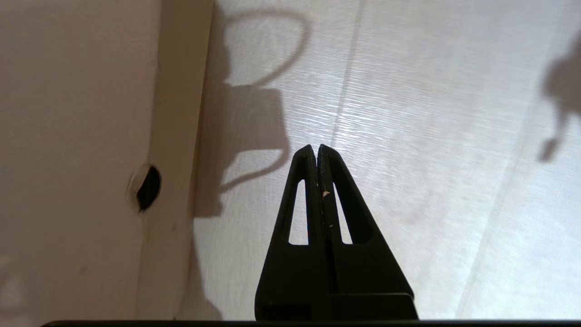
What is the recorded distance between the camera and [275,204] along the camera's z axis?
31.2cm

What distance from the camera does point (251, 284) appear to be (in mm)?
338

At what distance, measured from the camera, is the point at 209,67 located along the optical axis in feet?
0.90

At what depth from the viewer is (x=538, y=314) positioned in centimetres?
35.5

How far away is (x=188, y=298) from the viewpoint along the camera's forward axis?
338mm

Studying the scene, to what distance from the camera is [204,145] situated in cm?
29.4

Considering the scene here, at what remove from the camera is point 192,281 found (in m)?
0.33
